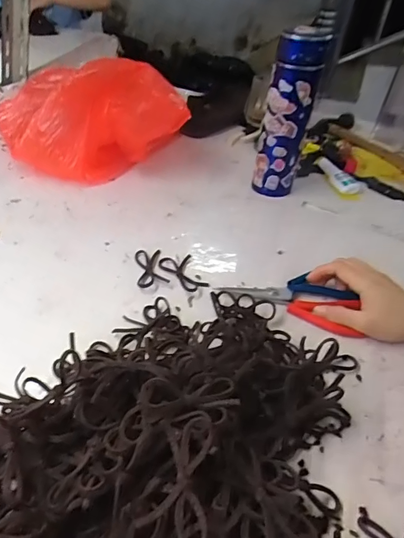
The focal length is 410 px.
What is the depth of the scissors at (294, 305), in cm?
45.8
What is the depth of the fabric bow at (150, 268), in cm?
50.5
